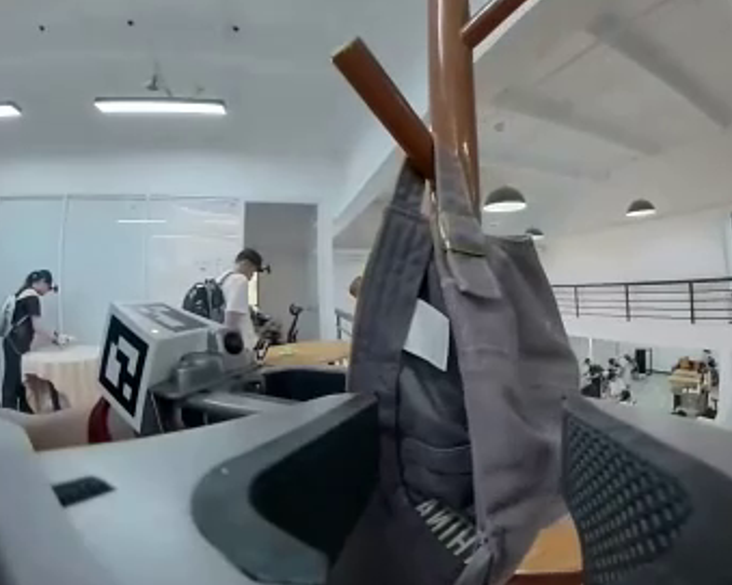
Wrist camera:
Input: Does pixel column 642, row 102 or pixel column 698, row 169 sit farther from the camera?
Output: Pixel column 698, row 169.
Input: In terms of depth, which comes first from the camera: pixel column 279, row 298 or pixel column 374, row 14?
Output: Pixel column 374, row 14.
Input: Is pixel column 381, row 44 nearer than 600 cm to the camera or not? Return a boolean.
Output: True
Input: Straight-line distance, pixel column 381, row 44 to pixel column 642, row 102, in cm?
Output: 297 cm.
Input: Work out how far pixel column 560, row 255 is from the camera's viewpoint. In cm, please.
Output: 592 cm.
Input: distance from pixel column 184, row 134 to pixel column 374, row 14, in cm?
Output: 226 cm.
